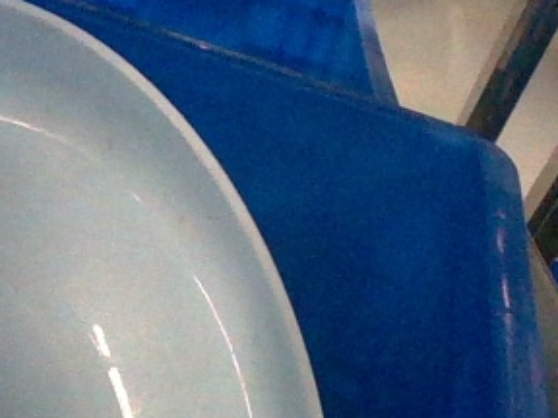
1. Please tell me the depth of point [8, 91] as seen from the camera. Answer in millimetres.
125
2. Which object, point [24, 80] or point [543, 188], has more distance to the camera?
point [543, 188]
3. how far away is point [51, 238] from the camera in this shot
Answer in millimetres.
125
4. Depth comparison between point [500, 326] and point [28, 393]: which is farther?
point [500, 326]
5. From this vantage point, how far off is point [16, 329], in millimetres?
124
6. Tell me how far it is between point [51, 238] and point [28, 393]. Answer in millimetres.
25
